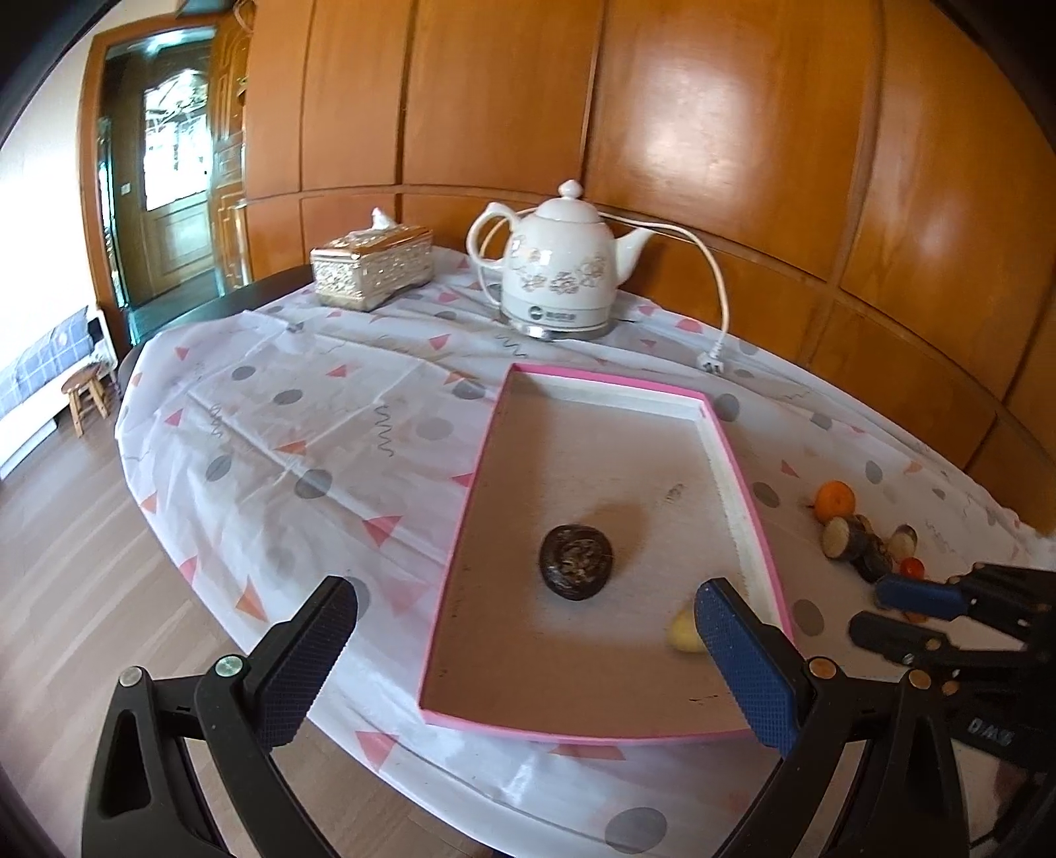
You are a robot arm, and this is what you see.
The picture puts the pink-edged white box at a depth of 32 centimetres.
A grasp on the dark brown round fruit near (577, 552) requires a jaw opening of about 4 centimetres.
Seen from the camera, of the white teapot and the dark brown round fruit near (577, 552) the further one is the white teapot.
